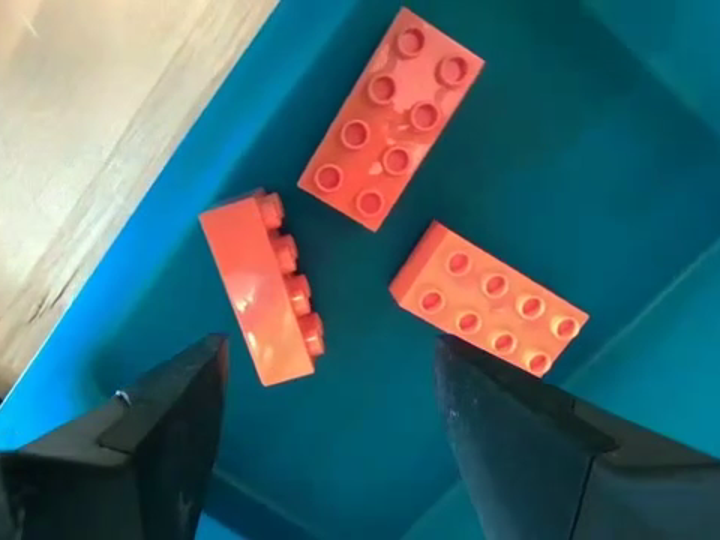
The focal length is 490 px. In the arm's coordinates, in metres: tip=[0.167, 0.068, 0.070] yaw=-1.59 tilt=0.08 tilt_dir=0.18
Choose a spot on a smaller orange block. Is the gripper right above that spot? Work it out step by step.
Smaller orange block: at (255, 252)
Going straight down, the gripper lands at: (324, 264)
Error right in the picture: about -0.023 m
Error up in the picture: about 0.013 m
Picture right, in the arm's axes = (cos(yaw), sin(yaw)) = (cos(-1.59), sin(-1.59)) = (-0.019, -1.000)
Picture up, in the arm's axes = (-sin(yaw), cos(yaw)) = (1.000, -0.019)
Move = error right * picture right + error up * picture up = -0.023 * (-0.019, -1.000) + 0.013 * (1.000, -0.019) = (0.013, 0.023) m
New position = tip + move = (0.167, 0.068) + (0.013, 0.023) = (0.180, 0.091) m
Distance to move = sqrt(0.013^2 + 0.023^2) = 0.026 m
Lined up (within 0.02 m)? 0.026 >= 0.02, so no
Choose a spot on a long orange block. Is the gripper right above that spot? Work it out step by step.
Long orange block: at (422, 69)
Going straight down, the gripper lands at: (324, 264)
Error right in the picture: about 0.030 m
Error up in the picture: about 0.070 m
Picture right, in the arm's axes = (cos(yaw), sin(yaw)) = (cos(-1.59), sin(-1.59)) = (-0.019, -1.000)
Picture up, in the arm's axes = (-sin(yaw), cos(yaw)) = (1.000, -0.019)
Move = error right * picture right + error up * picture up = 0.030 * (-0.019, -1.000) + 0.070 * (1.000, -0.019) = (0.069, -0.031) m
New position = tip + move = (0.167, 0.068) + (0.069, -0.031) = (0.236, 0.037) m
Distance to move = sqrt(0.069^2 + (-0.031)^2) = 0.076 m
Lined up (within 0.02 m)? 0.076 >= 0.02, so no
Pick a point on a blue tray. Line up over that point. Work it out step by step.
Blue tray: at (593, 171)
Going straight down, the gripper lands at: (324, 264)
Error right in the picture: about 0.100 m
Error up in the picture: about 0.036 m
Picture right, in the arm's axes = (cos(yaw), sin(yaw)) = (cos(-1.59), sin(-1.59)) = (-0.019, -1.000)
Picture up, in the arm's axes = (-sin(yaw), cos(yaw)) = (1.000, -0.019)
Move = error right * picture right + error up * picture up = 0.100 * (-0.019, -1.000) + 0.036 * (1.000, -0.019) = (0.034, -0.101) m
New position = tip + move = (0.167, 0.068) + (0.034, -0.101) = (0.201, -0.033) m
Distance to move = sqrt(0.034^2 + (-0.101)^2) = 0.107 m
Already lined up (within 0.02 m)? 0.107 >= 0.02, so no
